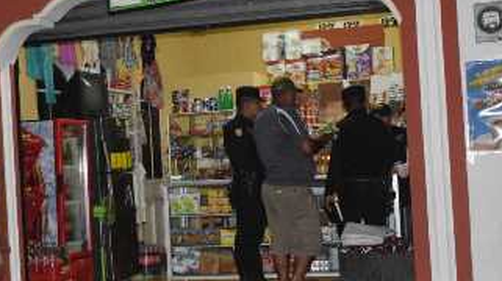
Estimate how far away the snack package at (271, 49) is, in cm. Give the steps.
Opposite edges: (272, 32), (272, 62)
Actual size: about 37.9 cm
Size in the image = 62 - 32 = 30 px
Focal length: about 980 px
Distance = focal length * actual size / size in the image = 980 * 37.9 / 30 = 1238.1 cm
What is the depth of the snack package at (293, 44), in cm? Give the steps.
Opposite edges: (291, 30), (293, 59)
Actual size: about 36.5 cm
Size in the image = sqrt((293 - 291)^2 + (59 - 30)^2) = 29 px
Distance = focal length * actual size / size in the image = 980 * 36.5 / 29 = 1233.4 cm
